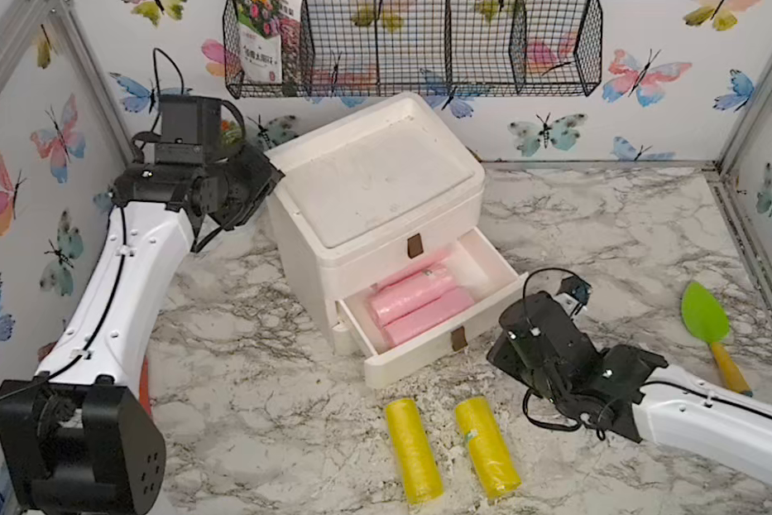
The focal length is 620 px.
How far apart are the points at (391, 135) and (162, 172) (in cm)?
41.8
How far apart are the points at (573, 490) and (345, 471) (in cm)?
31.2
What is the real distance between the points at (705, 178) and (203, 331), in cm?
97.2
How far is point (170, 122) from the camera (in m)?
0.633
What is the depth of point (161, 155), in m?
0.631
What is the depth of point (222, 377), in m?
0.953
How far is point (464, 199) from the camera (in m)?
0.871
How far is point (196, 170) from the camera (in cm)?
59.7
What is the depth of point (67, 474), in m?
0.468
